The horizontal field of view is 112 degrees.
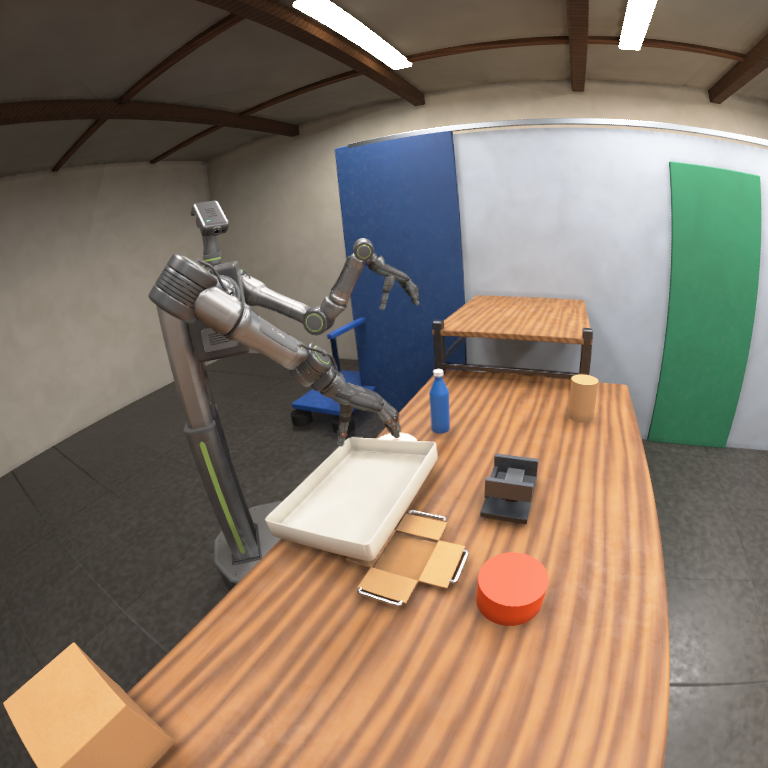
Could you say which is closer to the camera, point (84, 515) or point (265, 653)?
point (265, 653)

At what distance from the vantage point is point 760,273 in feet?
5.521

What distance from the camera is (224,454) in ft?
4.667

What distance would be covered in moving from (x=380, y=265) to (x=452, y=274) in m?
1.477

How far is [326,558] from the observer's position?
3.006 ft

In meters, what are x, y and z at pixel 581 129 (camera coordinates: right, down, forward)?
(1.275, -1.643, 1.929)

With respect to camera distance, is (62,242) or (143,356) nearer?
(62,242)

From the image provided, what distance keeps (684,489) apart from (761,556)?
722 mm

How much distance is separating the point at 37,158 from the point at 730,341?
19.954ft

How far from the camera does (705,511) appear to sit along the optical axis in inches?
66.75

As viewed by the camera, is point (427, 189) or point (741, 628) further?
point (427, 189)

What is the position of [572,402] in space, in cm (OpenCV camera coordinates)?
(73.5, 7.2, 140.6)

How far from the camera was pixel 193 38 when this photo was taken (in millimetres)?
1520

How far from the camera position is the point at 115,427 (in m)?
3.582

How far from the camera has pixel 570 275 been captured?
236.2 cm

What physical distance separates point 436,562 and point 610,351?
7.340 feet

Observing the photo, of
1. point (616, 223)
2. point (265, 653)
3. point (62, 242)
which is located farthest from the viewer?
point (62, 242)

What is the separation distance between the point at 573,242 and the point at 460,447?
1.778 meters

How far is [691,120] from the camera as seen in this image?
220.5 cm

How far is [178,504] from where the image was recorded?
2.350m

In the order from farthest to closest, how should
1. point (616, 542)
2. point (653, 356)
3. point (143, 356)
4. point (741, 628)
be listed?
point (143, 356) → point (653, 356) → point (741, 628) → point (616, 542)

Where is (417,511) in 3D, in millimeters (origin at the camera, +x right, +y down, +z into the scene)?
(91, 348, 1028)

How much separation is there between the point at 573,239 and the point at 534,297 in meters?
0.494
